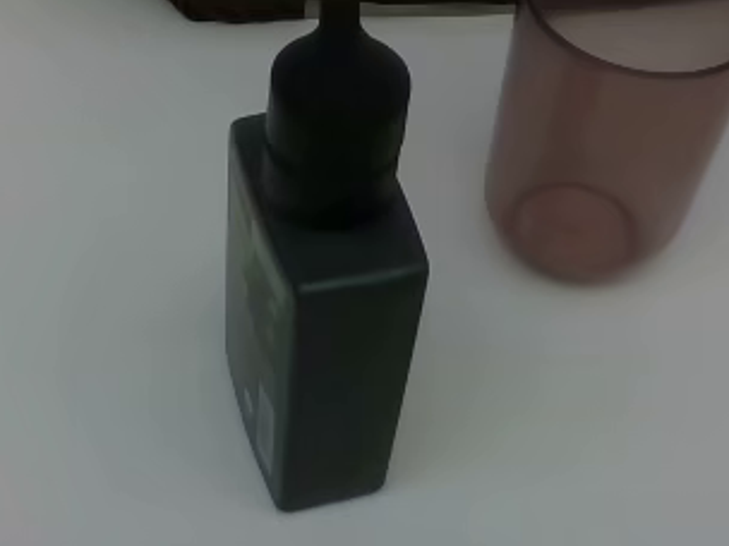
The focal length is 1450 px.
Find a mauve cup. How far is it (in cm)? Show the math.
Location: (643, 22)
Endpoints: (512, 51), (715, 143)
Size in pixels = √((715 - 512)² + (143 - 51)²) = 223 px
Physical size ≈ 6.5 cm
Distance from the camera = focal length × physical size / size in pixels = 1450 × 6.5 / 223 = 42.3 cm
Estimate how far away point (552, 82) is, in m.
0.400
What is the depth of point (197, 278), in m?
0.462
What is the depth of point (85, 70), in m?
0.515
